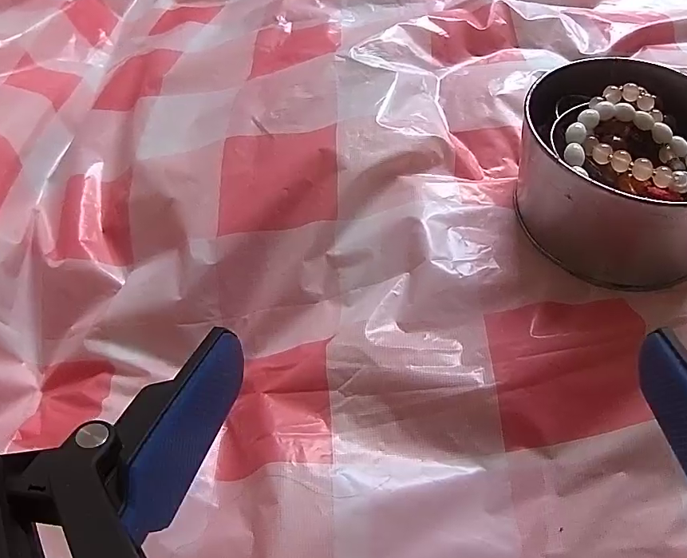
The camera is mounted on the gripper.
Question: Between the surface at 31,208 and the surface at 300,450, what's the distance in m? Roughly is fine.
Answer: 0.21 m

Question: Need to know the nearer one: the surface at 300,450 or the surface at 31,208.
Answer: the surface at 300,450

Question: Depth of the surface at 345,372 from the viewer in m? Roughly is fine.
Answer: 0.17 m

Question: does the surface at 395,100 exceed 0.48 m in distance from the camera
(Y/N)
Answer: N

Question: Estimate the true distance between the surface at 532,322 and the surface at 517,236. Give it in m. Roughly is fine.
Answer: 0.04 m

